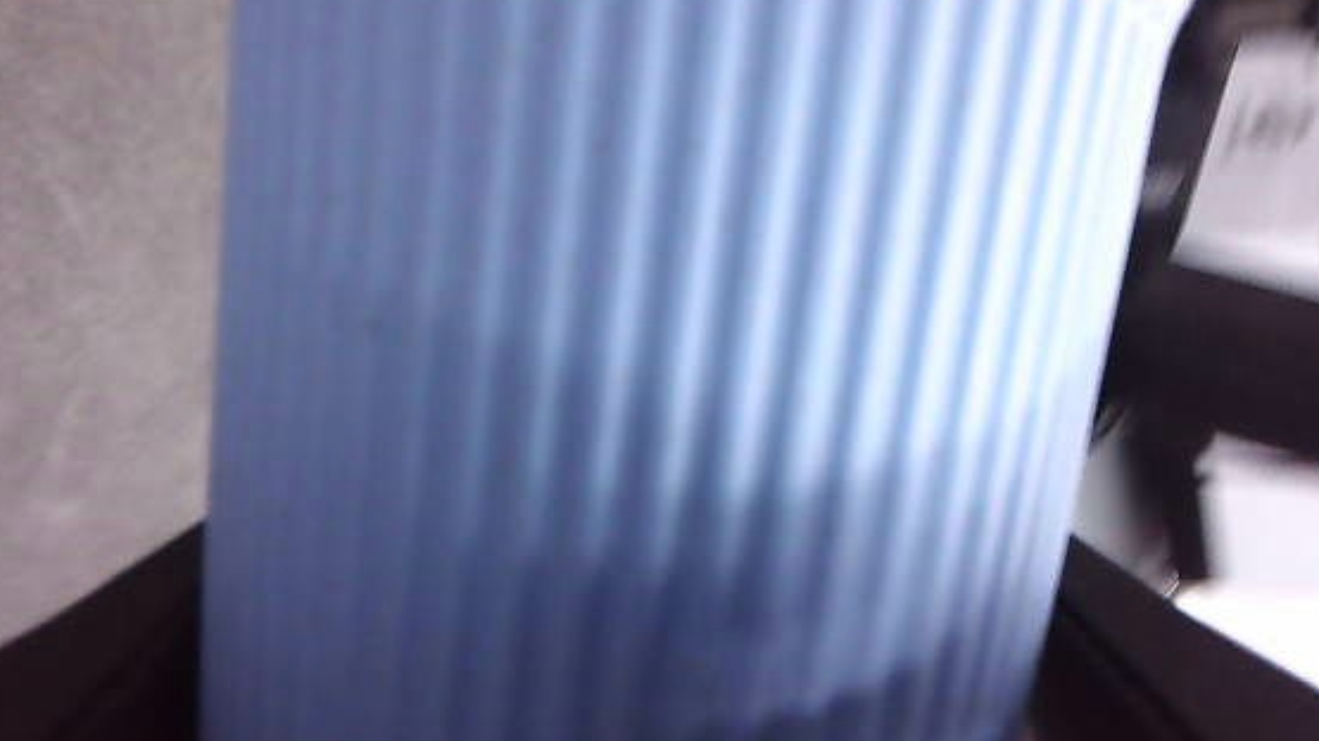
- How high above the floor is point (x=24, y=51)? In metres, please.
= 0.000
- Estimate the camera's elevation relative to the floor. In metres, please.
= 0.236
